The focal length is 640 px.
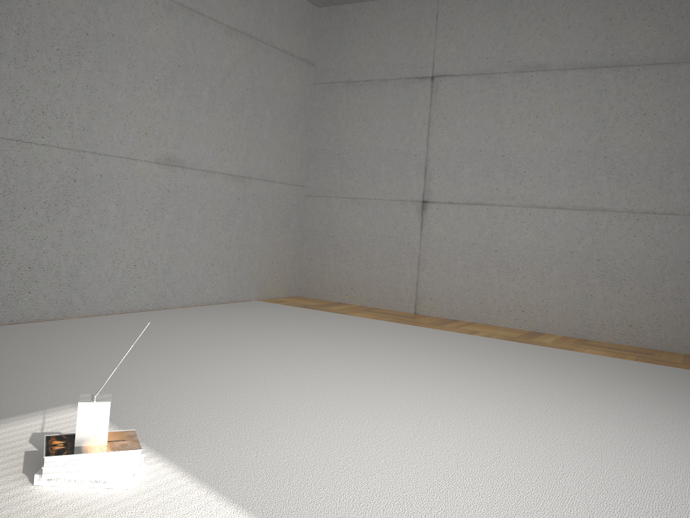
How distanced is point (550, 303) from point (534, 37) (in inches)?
93.6

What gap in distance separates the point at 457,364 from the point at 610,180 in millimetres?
2394

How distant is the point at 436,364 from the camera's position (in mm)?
3957

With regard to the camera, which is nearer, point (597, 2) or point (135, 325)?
point (135, 325)

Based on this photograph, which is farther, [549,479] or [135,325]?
[135,325]

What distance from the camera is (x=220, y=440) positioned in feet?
7.71

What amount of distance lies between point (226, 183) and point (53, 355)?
270 centimetres

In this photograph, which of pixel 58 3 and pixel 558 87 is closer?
pixel 58 3

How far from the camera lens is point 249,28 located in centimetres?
587

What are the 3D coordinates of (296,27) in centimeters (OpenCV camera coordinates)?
(-50, -239, 648)

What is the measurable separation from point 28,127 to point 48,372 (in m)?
1.87

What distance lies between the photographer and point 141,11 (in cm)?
480

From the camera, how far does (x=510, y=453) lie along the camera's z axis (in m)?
2.44

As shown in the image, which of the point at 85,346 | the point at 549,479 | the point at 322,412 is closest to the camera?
the point at 549,479

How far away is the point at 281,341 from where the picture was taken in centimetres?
433

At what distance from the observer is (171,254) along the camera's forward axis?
210 inches

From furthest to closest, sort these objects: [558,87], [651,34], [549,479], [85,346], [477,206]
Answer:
1. [477,206]
2. [558,87]
3. [651,34]
4. [85,346]
5. [549,479]

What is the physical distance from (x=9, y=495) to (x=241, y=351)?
213 cm

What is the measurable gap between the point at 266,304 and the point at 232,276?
0.41 meters

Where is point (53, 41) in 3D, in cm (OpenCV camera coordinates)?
(-196, -146, 422)

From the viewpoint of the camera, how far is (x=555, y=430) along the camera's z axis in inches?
109

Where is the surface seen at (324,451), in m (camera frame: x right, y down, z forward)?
(-0.07, 0.68, 2.32)

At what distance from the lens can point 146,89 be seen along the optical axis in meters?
4.93
